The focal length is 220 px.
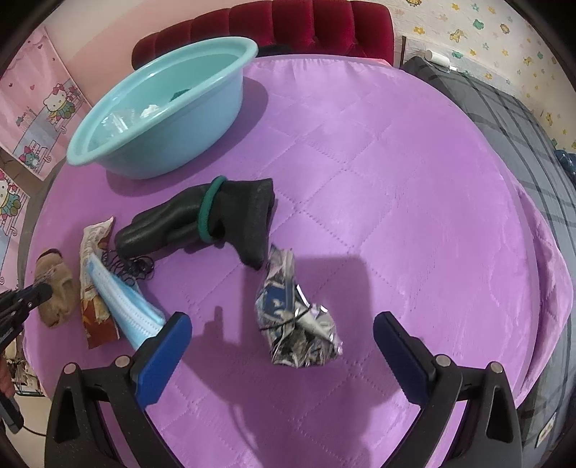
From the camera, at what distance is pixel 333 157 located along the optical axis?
199 millimetres

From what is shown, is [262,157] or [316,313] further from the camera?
[262,157]

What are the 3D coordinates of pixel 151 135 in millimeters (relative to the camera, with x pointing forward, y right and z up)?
(148, -115, 99)

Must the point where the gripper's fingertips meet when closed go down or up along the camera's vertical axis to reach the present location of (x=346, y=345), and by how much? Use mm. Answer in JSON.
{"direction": "down", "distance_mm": 30}

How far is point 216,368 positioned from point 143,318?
2.69 inches

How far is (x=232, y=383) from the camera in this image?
5.52 inches

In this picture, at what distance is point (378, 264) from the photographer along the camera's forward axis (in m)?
0.16

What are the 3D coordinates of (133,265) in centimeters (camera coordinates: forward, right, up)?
(16.4, -13.4, -1.4)

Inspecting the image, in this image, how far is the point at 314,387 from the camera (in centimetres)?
13.2

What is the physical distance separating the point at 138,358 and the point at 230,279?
0.11 m

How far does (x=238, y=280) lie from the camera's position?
6.61 inches

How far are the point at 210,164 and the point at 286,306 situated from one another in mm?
180

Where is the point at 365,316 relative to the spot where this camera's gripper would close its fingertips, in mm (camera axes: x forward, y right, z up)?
(15, 56, -11)

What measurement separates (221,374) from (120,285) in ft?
0.35

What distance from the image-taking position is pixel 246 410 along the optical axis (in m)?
0.13

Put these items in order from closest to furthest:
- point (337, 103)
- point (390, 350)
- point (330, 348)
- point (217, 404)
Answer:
point (390, 350) < point (330, 348) < point (217, 404) < point (337, 103)

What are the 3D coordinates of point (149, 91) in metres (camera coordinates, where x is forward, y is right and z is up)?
(0.247, -0.225, 0.265)

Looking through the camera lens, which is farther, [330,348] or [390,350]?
[330,348]

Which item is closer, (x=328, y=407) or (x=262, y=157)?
(x=328, y=407)

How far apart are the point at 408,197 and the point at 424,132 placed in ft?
0.37

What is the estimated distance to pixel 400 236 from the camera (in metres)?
0.16

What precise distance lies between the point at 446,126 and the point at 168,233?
0.34m

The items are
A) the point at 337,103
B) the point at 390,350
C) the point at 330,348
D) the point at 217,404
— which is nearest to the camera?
the point at 390,350

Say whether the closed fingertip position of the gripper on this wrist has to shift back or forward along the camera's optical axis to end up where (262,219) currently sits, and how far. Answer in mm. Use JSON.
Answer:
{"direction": "forward", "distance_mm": 21}

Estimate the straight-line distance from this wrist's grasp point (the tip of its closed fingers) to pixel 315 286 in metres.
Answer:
0.04

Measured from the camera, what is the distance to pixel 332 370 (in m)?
0.13

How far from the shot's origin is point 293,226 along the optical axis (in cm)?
17.7
